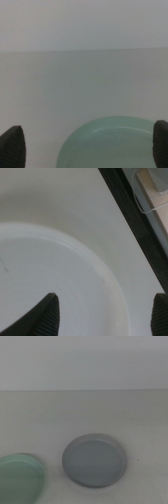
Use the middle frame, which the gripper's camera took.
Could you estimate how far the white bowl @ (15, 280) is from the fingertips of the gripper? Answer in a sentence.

The white bowl @ (15, 280) is located 108 mm from the end effector's fingertips.

